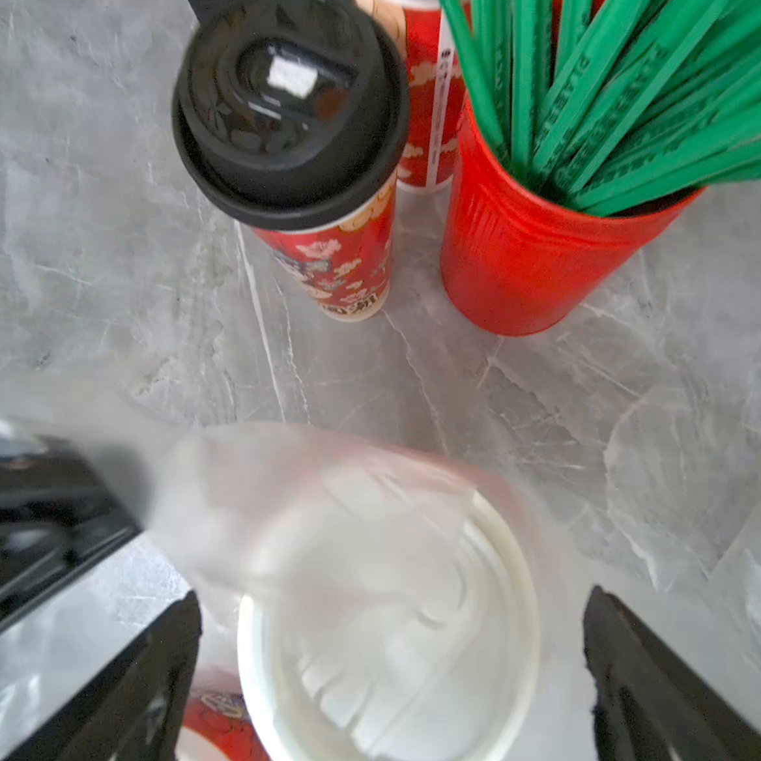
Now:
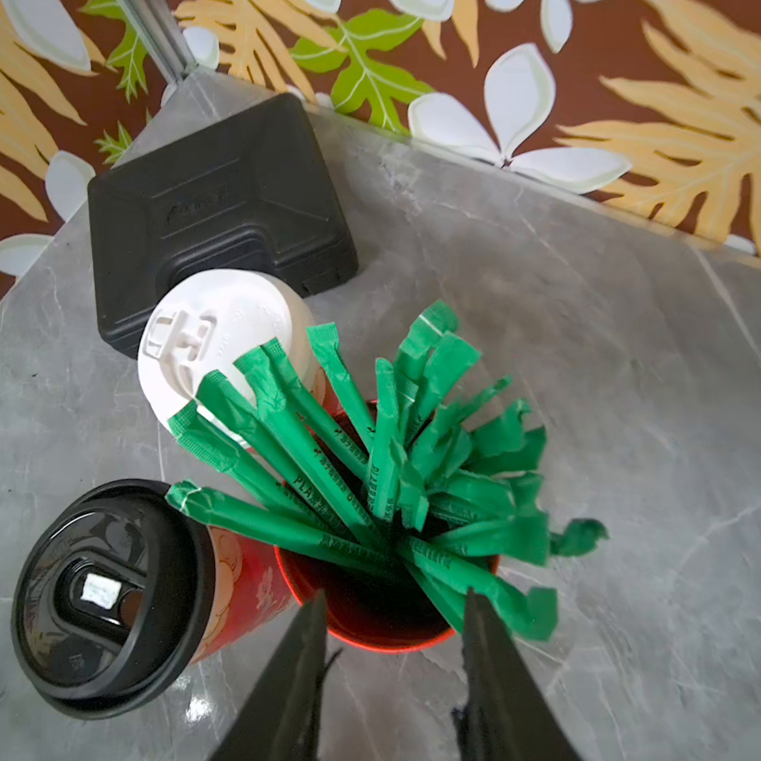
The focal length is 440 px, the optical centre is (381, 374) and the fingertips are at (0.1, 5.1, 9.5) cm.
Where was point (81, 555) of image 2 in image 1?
[267, 38]
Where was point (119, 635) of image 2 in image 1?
[313, 124]
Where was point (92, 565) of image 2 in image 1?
[281, 51]
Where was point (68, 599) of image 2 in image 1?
[252, 73]
